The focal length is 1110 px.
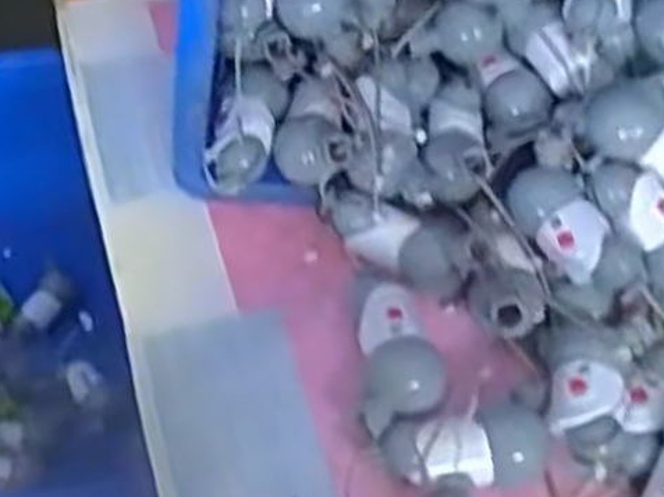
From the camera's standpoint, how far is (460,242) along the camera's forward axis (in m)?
0.534

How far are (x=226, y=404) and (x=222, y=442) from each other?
1.8 centimetres

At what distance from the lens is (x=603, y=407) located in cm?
49.6

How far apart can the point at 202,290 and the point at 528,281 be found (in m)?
0.161

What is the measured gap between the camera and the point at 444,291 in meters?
0.568

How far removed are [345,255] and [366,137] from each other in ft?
0.201

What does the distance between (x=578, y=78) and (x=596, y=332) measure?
132 mm

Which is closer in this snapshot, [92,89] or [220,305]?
[220,305]

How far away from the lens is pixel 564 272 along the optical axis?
1.783ft

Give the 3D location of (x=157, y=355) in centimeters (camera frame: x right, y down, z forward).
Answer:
(-8.5, 5.2, 54.1)

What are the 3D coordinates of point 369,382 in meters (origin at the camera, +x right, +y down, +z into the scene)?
(0.017, 0.061, 0.515)

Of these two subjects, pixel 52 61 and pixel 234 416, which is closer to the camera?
pixel 234 416

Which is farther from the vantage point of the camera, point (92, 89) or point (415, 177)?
point (92, 89)

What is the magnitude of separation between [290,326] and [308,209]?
0.243 feet

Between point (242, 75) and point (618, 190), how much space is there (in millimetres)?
195

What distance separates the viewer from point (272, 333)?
1.765ft

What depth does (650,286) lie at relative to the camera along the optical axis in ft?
1.753

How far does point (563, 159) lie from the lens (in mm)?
546

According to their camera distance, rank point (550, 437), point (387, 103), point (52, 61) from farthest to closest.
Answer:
point (52, 61) → point (387, 103) → point (550, 437)

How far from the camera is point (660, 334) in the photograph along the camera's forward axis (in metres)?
0.531

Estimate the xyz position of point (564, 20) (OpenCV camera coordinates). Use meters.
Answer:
(0.120, -0.119, 0.576)

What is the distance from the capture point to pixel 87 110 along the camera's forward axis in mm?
628

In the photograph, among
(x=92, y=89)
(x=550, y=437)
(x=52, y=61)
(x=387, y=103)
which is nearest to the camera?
(x=550, y=437)
